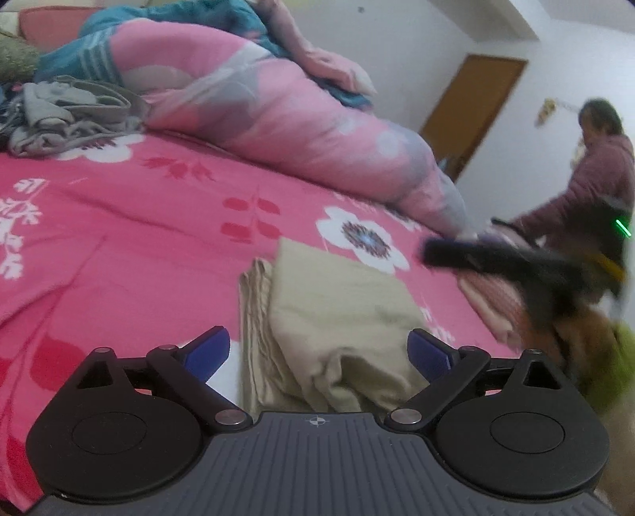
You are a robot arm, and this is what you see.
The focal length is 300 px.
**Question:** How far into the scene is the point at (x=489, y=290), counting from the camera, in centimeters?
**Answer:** 65.0 cm

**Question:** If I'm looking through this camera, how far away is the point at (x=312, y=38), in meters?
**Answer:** 1.937 m

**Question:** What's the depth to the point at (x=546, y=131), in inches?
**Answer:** 54.5 in

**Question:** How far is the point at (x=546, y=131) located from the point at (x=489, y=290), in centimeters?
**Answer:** 159.4 cm

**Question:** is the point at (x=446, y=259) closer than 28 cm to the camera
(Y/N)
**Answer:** Y

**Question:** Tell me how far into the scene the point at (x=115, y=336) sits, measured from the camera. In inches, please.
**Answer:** 7.0 in

